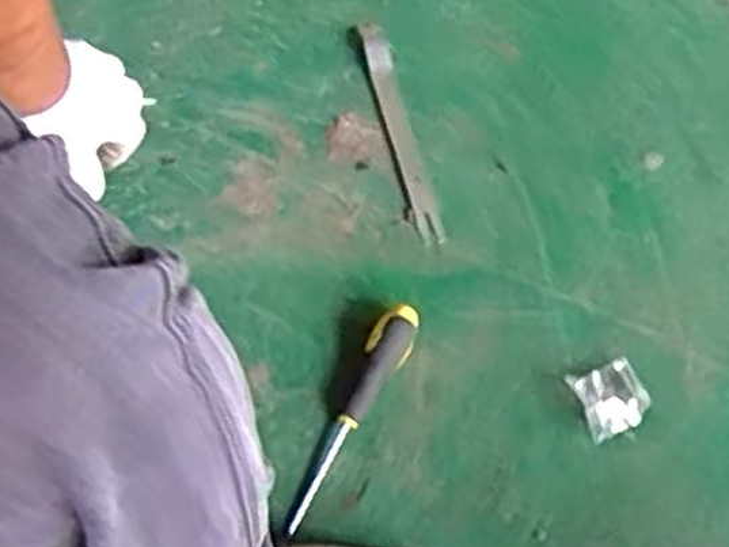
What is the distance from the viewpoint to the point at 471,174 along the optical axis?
3.055ft

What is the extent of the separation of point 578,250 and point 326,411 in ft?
0.90

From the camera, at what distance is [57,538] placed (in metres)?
0.31

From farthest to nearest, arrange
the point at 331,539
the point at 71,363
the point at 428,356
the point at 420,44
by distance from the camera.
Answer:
the point at 420,44 → the point at 428,356 → the point at 331,539 → the point at 71,363

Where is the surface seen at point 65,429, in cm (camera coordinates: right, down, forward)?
(-8.3, 4.4, 27.5)

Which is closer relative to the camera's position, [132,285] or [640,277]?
[132,285]

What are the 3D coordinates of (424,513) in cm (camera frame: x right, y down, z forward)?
(4.7, 19.2, 80.6)

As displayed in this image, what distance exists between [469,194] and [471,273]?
0.255 ft

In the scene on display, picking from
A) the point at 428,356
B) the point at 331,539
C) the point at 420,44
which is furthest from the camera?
the point at 420,44

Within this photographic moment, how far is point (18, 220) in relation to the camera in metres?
0.28

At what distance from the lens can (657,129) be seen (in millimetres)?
982

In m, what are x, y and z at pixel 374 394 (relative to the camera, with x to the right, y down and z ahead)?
(0.007, 0.098, 0.815)

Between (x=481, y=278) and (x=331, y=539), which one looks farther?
(x=481, y=278)

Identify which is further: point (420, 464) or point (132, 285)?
point (420, 464)

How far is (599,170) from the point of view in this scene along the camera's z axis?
95.2cm

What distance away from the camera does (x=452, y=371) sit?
85.7cm

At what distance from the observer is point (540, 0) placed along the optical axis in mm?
1026

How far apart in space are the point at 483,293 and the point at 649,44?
0.34m

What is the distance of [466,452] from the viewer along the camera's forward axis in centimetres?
83.2

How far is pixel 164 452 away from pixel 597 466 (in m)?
0.58

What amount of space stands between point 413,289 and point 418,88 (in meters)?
0.20

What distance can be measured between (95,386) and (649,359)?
68.0cm

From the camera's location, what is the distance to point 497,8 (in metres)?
1.01
